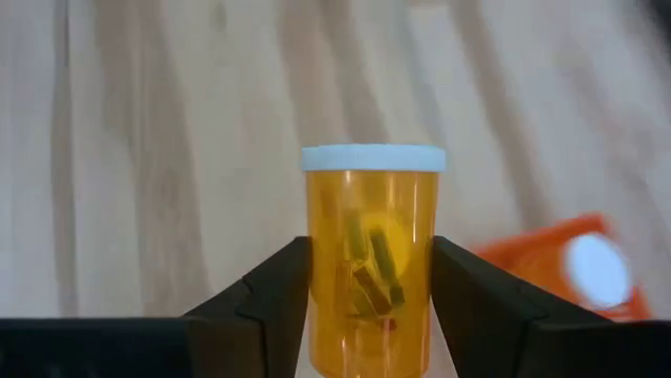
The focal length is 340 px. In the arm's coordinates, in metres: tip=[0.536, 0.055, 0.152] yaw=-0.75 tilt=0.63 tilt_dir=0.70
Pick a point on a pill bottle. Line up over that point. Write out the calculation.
Pill bottle: at (372, 252)
Where the gripper would land: (369, 248)
Gap right in the picture ≈ -0.003 m
Gap up in the picture ≈ -0.003 m
Picture right, in the arm's axes = (cos(yaw), sin(yaw)) = (cos(-0.75), sin(-0.75)) = (0.732, -0.682)
Picture up, in the arm's axes = (-sin(yaw), cos(yaw)) = (0.682, 0.732)
Move = gap right × picture right + gap up × picture up = -0.003 × (0.732, -0.682) + (-0.003) × (0.682, 0.732) = (-0.004, 0.000) m
New position = tip + move = (0.536, 0.055) + (-0.004, 0.000) = (0.532, 0.055) m
Distance to move = √((-0.004)² + 0.000²) = 0.004 m
Already lined up (within 0.02 m)? 0.004 < 0.02, so yes
